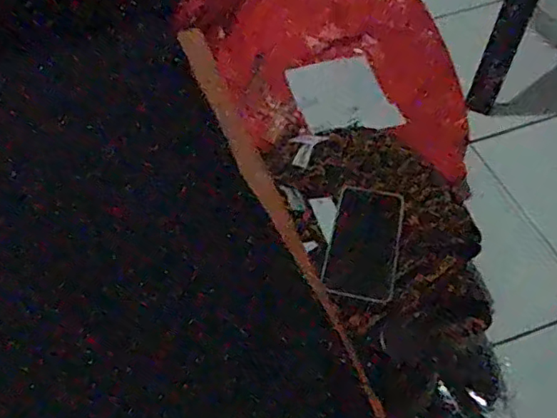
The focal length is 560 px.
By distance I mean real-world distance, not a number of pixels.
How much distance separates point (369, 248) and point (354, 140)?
18.6cm

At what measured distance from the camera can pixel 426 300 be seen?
0.597 m

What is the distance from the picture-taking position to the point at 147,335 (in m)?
0.440

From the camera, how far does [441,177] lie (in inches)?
27.25

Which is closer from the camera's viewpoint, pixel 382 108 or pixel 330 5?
pixel 382 108

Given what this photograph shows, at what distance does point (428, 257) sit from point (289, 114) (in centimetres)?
39.2

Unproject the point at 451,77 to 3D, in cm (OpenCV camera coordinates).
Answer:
(28.8, -22.0, 95.8)

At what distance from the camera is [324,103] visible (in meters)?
0.908

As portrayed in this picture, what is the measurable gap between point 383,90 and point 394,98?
0.077 feet

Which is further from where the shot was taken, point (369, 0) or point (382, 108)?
point (369, 0)

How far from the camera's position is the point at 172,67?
0.464 m

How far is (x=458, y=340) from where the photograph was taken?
60.9cm

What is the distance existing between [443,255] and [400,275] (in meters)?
0.069

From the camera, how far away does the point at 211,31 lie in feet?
3.146

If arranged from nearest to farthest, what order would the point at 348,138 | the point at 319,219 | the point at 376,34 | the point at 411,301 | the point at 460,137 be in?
the point at 411,301 → the point at 319,219 → the point at 348,138 → the point at 460,137 → the point at 376,34

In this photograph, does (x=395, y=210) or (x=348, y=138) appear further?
(x=348, y=138)

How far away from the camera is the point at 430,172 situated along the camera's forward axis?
700 millimetres

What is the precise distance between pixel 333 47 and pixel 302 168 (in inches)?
14.92

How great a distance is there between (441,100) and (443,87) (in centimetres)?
3.0

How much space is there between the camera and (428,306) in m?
0.598

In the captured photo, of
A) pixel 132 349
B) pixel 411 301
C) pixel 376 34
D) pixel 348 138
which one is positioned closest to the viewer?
pixel 132 349

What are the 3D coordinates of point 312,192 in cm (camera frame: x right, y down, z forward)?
(4.1, -1.9, 67.8)

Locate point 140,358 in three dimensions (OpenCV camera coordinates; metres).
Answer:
(-0.108, 0.117, 0.437)
